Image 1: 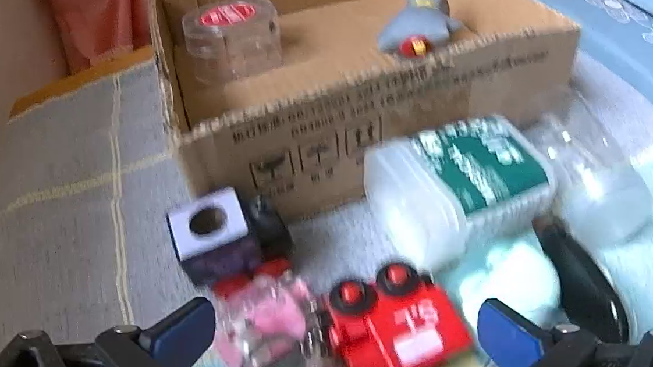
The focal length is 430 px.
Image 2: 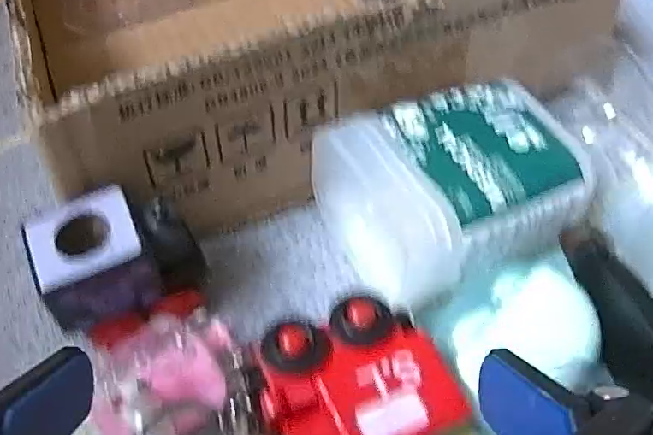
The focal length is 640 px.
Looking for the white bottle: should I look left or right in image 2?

Right.

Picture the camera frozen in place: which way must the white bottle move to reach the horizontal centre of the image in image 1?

Left.

